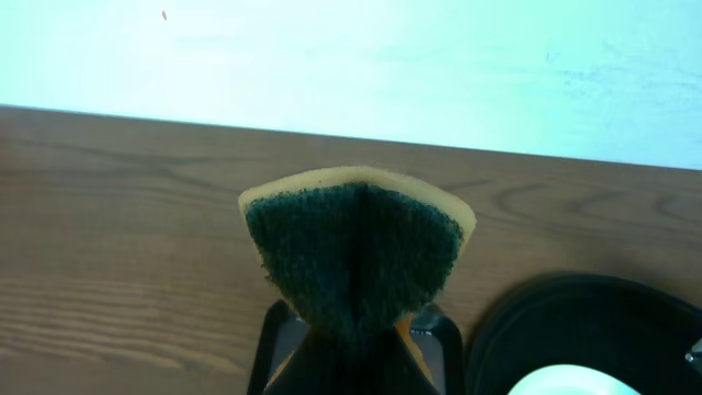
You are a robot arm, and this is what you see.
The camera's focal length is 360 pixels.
**Question:** Tell me the distance between the camera and pixel (x=440, y=259).
1: 27.4 centimeters 2: 8.6 centimeters 3: 15.4 centimeters
**Answer:** 2

**Question:** Say the depth of pixel (x=467, y=153).
1: 26.9 centimeters 2: 56.5 centimeters 3: 12.8 centimeters
**Answer:** 2

**Question:** Range to pixel (x=8, y=282)?
1: 150.4 centimeters 2: 38.1 centimeters 3: 19.2 centimeters 4: 75.7 centimeters
**Answer:** 2

**Question:** Tell me the distance from the viewpoint to pixel (x=51, y=91).
1: 27.6 centimeters 2: 14.5 centimeters 3: 52.7 centimeters 4: 7.6 centimeters
**Answer:** 3

